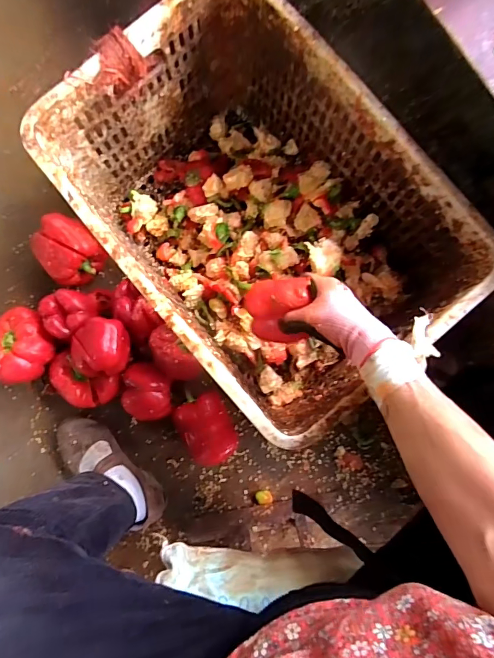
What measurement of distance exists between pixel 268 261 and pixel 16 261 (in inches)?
19.31

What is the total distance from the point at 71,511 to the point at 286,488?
1.336 ft

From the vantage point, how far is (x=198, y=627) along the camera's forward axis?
15.29 inches

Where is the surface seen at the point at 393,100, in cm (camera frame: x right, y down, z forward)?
(28.5, -44.8, 82.6)

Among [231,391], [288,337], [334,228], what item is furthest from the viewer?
[334,228]

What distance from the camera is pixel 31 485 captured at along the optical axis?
752mm

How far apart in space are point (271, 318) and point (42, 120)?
0.379 m

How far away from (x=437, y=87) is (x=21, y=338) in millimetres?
899

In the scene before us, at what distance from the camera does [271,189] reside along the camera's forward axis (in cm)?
69.2

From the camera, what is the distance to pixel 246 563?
0.509 metres

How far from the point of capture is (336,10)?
2.763ft

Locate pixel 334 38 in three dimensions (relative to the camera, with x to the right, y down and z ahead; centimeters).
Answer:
(17.3, -58.0, 83.9)

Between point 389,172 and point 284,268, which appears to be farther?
point 284,268

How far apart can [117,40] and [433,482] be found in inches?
23.38

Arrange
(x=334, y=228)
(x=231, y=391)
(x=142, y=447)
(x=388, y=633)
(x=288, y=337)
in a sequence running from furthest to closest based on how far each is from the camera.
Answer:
1. (x=142, y=447)
2. (x=334, y=228)
3. (x=288, y=337)
4. (x=231, y=391)
5. (x=388, y=633)

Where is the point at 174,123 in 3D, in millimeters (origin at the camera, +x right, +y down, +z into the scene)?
(-126, -353, 712)

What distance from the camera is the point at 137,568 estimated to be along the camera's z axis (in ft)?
2.418

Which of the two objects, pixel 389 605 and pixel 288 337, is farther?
pixel 288 337

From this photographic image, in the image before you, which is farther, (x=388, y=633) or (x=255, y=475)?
(x=255, y=475)

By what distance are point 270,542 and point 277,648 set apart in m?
0.433

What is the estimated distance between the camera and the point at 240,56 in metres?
0.682

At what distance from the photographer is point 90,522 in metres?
0.484

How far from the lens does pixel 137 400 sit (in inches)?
26.89
